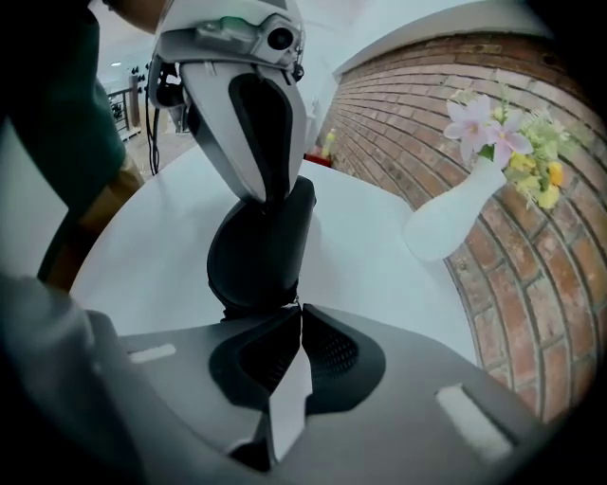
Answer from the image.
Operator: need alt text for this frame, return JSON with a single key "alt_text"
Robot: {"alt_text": "Fisheye wrist-camera view of two grippers at a black object over a white table, with flowers in a vase to the right"}
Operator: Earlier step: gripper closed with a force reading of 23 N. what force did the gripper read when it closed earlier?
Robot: The gripper read 23 N when it closed.
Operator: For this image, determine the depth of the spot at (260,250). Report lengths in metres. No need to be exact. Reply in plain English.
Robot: The spot at (260,250) sits about 0.09 metres away.
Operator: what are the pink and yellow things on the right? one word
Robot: Flowers
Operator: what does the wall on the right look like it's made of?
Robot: Reddish-brown brick
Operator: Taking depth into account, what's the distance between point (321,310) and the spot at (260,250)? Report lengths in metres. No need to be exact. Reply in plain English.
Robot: They're about 0.06 metres apart.
